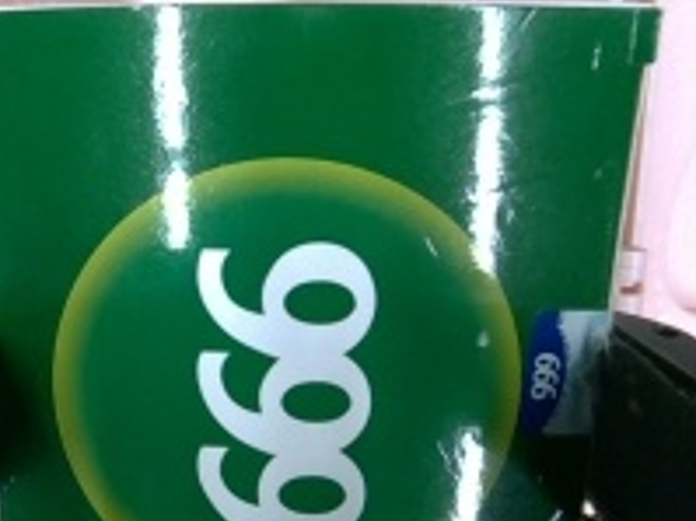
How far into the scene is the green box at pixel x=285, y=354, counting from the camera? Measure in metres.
Roughly 0.082 metres.

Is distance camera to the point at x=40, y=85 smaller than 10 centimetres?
yes

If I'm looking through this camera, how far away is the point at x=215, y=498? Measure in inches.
It's roughly 3.3 inches from the lens.

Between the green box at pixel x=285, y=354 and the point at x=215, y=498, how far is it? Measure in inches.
Straight line: 0.7 inches.

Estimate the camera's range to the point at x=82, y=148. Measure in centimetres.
Roughly 7.8 centimetres.

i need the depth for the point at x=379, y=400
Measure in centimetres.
I'd estimate 8.4 centimetres.

